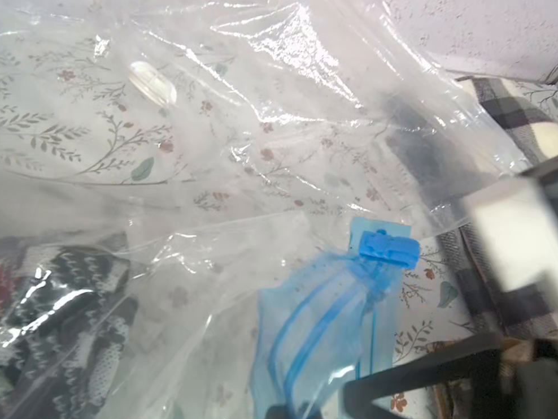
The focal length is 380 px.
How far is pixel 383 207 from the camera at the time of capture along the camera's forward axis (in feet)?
1.327

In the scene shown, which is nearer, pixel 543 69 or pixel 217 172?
pixel 217 172

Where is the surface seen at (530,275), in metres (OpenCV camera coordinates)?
(0.071, 0.017, 0.101)

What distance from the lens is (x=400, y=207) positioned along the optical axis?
410 millimetres

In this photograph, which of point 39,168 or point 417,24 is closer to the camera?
point 39,168

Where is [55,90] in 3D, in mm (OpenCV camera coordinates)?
(-217, -109, 389)

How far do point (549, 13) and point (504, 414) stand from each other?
0.695m

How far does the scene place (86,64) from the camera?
41.8 cm

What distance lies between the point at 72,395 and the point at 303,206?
0.231m

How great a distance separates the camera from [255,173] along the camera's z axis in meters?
0.390

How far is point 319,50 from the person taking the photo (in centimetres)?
34.8

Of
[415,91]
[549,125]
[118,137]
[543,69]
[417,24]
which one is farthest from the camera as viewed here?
[543,69]

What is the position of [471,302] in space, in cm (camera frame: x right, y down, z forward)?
(19.1, 8.6, 36.1)

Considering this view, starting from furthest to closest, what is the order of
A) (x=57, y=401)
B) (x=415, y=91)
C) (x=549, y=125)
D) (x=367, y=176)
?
(x=549, y=125), (x=367, y=176), (x=415, y=91), (x=57, y=401)

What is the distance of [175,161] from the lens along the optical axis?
14.78 inches

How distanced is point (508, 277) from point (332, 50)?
0.286 metres

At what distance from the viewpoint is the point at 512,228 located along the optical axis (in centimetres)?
10.4

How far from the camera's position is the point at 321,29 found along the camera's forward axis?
1.114ft

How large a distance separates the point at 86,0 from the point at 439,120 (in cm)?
41.7

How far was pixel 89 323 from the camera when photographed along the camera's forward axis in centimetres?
27.4

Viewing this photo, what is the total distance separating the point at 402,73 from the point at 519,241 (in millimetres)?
262

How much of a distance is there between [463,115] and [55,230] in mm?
349

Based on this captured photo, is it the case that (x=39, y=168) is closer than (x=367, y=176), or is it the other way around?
(x=39, y=168)
